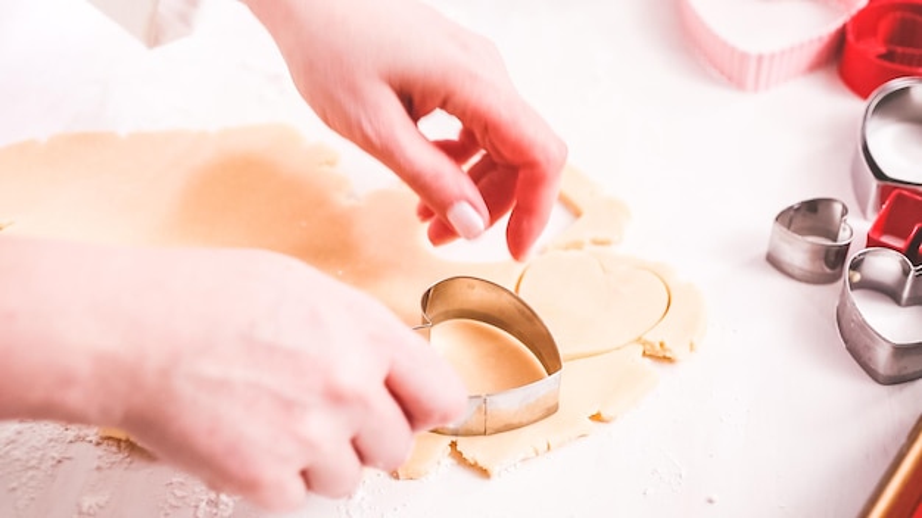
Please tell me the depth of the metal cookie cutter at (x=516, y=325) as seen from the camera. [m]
Approx. 0.686 metres.
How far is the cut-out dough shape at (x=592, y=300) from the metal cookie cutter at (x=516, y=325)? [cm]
Approx. 4.0 centimetres.
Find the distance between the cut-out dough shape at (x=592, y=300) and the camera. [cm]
Approx. 70.1 centimetres.
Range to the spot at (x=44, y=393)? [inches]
Approx. 20.8 inches.
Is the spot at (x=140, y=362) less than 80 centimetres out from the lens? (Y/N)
Y.
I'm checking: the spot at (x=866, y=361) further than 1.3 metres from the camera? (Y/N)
N.
